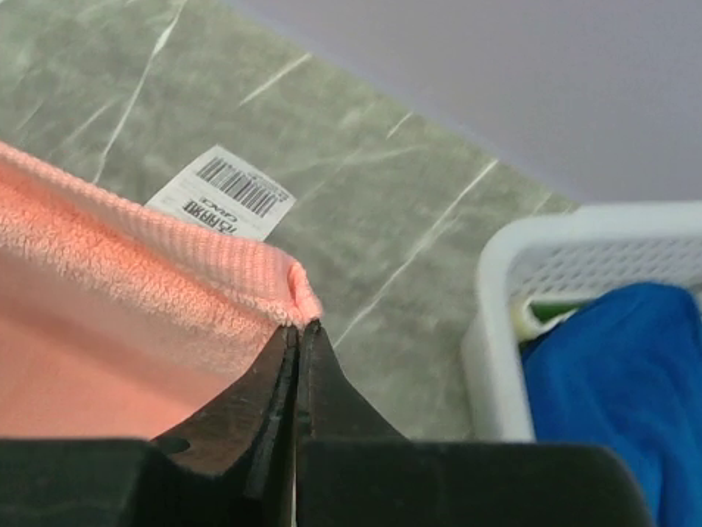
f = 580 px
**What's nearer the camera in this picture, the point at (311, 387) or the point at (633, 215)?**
The point at (311, 387).

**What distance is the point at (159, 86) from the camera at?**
Approx. 14.2 inches.

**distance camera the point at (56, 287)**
Approx. 6.3 inches.

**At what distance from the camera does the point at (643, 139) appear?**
Approx. 14.1 inches.

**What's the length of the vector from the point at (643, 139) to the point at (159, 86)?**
Approx. 11.9 inches.

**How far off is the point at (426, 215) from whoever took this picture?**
Approx. 15.2 inches.

